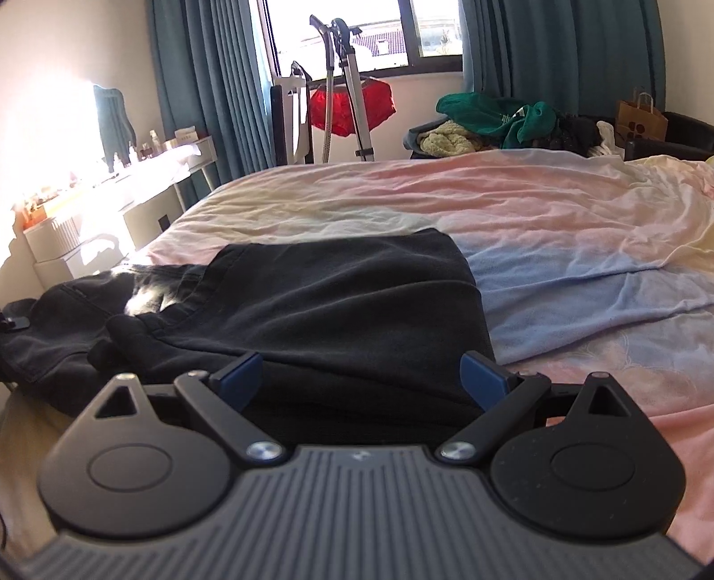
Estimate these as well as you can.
Q1. Can you tell if point 199,275 is closer to the camera than the rack @ 353,107? Answer yes or no.
A1. yes

Q2. Camera-to-point 442,65 range? Use a full sentence.
A2. The range from the camera to point 442,65 is 1.53 metres.

Q3. Judge whether point 222,126 lies more than 4 metres away from the camera. Answer yes or no.
A3. no

